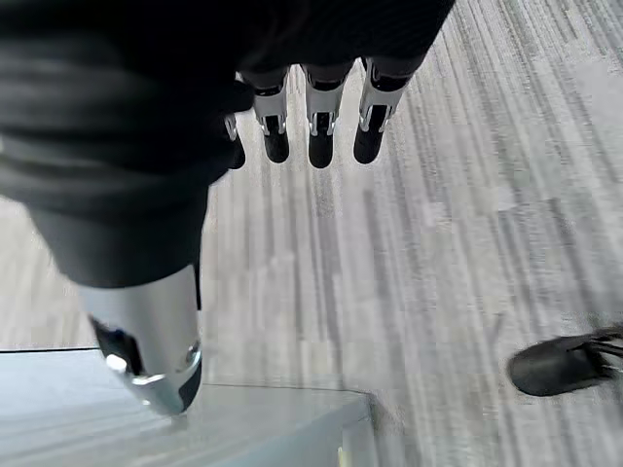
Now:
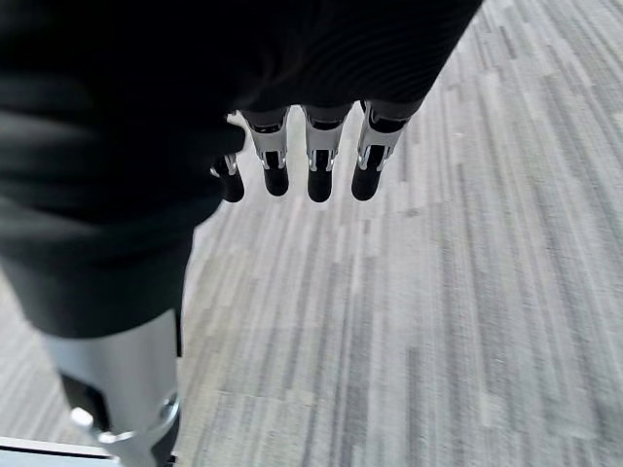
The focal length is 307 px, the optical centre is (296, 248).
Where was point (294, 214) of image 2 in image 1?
hidden
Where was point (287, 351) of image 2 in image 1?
[268, 228]
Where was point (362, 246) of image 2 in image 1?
hidden
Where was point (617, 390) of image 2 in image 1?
[552, 171]
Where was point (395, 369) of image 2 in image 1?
[367, 211]
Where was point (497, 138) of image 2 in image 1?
out of view
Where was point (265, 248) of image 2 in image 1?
hidden
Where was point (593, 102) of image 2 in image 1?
out of view
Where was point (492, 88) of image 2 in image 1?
out of view
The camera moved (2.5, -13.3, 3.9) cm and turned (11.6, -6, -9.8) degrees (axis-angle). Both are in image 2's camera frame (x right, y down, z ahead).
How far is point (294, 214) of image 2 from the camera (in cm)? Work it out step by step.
In image 1: hidden, so can't triangulate
Depth by eye ≈ 87.5 cm
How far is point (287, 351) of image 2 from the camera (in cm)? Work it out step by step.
In image 1: (268, 228)
Lens distortion: small
Without the rotation = (268, 228) rotated by (-11.6, 6, 9.8) degrees = (299, 288)
Disparity in y = 288 - 351 = -63 px
Pixels from centre = 288 - 248 = 40 px
Depth = (focal length · move down - pixels from centre · move ahead) / disparity = (307 · (-13.3) - 40 · 3.9) / (-63) = (-4083.1 - 156) / (-63) = -4239.1 / (-63) = 67.3 cm
